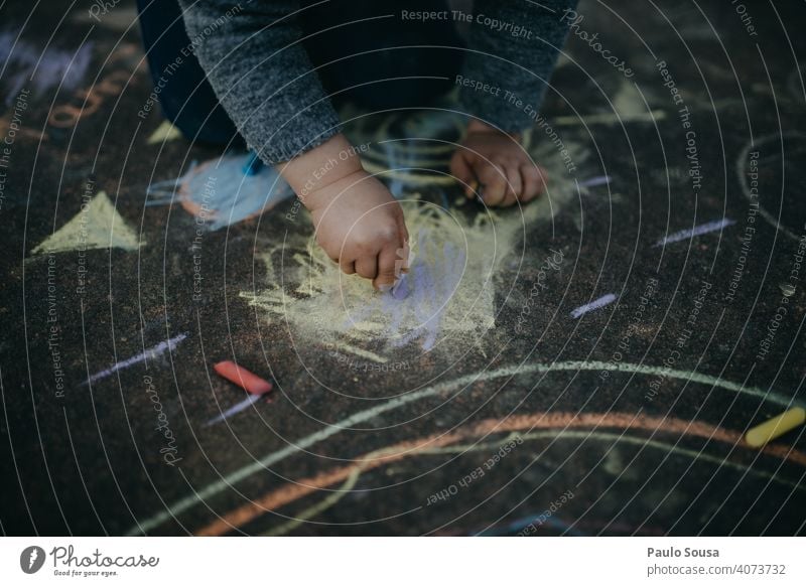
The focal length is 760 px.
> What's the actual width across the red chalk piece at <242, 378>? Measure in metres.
Roughly 0.017 m.
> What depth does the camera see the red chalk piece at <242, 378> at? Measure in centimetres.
Roughly 73.6 cm.
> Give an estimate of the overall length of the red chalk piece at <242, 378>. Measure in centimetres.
Roughly 6.0 cm.
